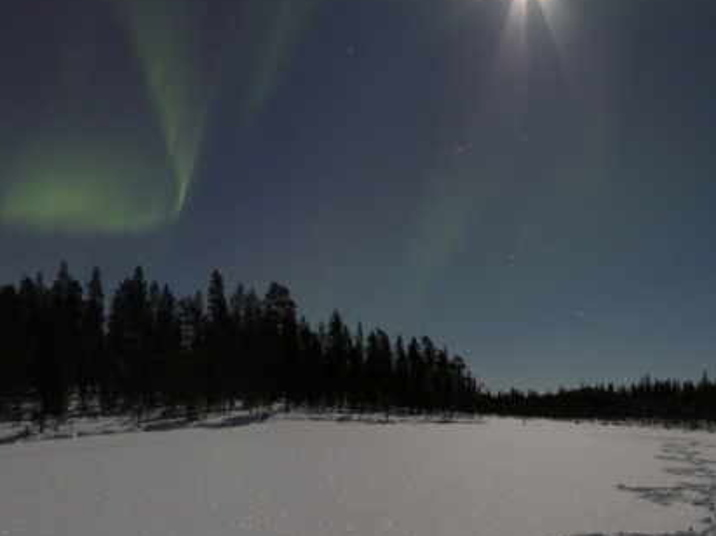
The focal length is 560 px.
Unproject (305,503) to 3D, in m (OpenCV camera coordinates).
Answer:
(-1.24, 5.21, 12.13)

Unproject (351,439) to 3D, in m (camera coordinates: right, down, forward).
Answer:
(-0.68, 10.19, 32.63)

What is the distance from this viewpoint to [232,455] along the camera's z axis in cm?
2209

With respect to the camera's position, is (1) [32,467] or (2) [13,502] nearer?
(2) [13,502]

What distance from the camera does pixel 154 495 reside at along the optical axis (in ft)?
42.0

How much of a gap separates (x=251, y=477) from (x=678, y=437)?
5856 cm

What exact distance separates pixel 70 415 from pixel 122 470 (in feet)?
162

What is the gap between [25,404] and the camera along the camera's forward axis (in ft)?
232

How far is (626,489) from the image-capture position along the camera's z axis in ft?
52.8

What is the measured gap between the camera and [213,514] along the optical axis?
10879mm

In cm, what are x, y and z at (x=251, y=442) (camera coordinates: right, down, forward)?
(-568, 914, 2848)

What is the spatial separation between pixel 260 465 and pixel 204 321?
60247 mm

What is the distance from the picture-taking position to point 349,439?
1283 inches

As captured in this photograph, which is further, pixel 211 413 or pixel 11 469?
pixel 211 413

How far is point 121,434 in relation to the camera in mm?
39986

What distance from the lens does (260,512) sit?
11.1 meters

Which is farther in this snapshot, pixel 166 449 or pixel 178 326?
pixel 178 326

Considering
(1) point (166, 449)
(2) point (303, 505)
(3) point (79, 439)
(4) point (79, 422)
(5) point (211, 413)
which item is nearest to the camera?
(2) point (303, 505)

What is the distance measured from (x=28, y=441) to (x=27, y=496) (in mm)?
27566

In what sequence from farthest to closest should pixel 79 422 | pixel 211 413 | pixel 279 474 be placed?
pixel 211 413, pixel 79 422, pixel 279 474

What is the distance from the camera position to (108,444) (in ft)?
95.3

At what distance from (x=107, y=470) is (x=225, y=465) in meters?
3.69

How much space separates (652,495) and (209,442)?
20.6 meters
